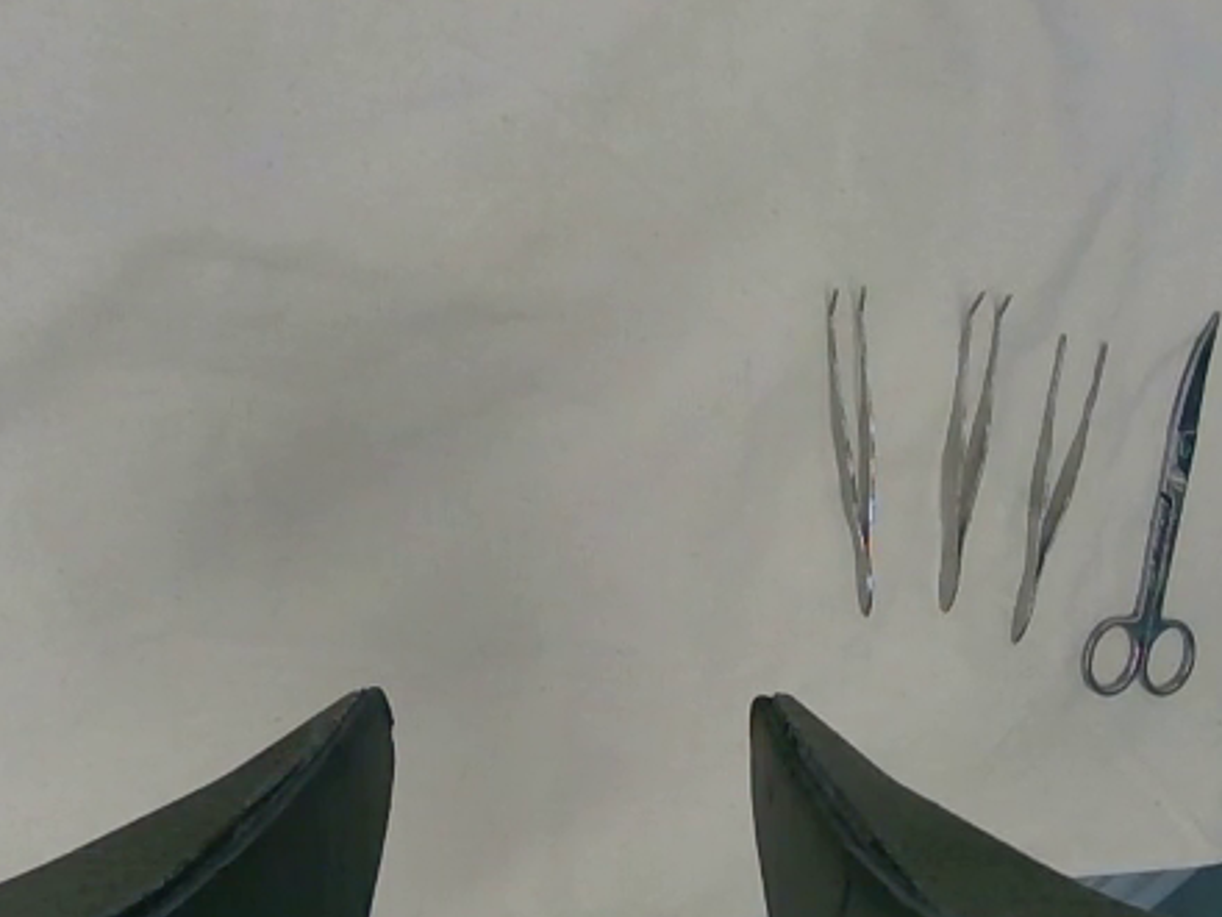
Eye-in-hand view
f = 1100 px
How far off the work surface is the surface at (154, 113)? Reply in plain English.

It's 0.0 cm up.

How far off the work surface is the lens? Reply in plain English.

It's 29.8 cm up.

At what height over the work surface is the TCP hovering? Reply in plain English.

The drop is 16.2 cm.

